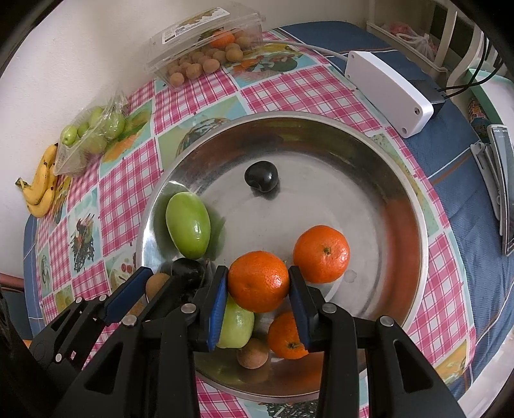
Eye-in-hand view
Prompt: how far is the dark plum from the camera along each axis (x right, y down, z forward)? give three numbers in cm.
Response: (0.4, -3.5, 15.3)

